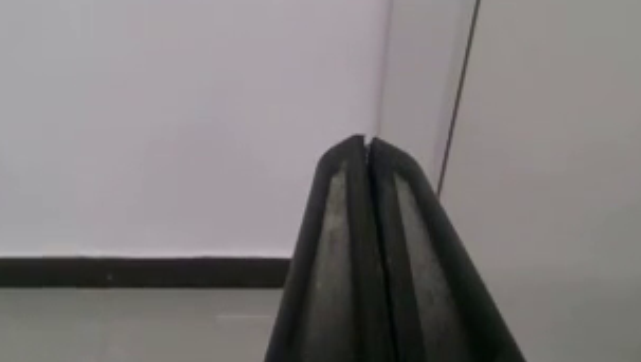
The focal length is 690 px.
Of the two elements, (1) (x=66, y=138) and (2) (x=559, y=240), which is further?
(1) (x=66, y=138)

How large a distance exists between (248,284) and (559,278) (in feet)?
1.598

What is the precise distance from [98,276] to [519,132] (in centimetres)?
66.4

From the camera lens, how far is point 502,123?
0.445 metres

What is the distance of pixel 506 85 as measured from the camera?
423 mm

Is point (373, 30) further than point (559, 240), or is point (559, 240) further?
point (373, 30)

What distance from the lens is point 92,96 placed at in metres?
0.737

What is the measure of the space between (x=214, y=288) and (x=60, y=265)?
208 mm

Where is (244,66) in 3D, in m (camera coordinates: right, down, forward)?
(-0.080, -0.119, 0.717)

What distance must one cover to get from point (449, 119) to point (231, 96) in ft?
1.171

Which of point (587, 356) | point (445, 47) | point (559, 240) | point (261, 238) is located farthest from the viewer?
point (261, 238)

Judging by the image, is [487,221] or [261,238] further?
[261,238]

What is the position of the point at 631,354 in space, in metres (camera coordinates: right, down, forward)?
(0.305, 0.170, 0.674)

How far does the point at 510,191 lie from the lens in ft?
1.614

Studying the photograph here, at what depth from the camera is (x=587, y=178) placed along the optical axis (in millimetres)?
490

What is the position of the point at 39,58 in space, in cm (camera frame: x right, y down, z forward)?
(-28.9, -12.6, 70.1)

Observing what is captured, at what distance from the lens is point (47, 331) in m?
0.902

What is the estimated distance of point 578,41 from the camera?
405mm

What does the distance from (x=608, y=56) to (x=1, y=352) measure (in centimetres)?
81.0

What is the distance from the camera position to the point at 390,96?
67.0 cm

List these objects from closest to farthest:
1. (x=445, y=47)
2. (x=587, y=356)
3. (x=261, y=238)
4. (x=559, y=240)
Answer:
1. (x=445, y=47)
2. (x=559, y=240)
3. (x=587, y=356)
4. (x=261, y=238)

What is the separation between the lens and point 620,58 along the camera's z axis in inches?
16.39

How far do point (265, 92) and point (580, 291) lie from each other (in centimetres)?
37.1
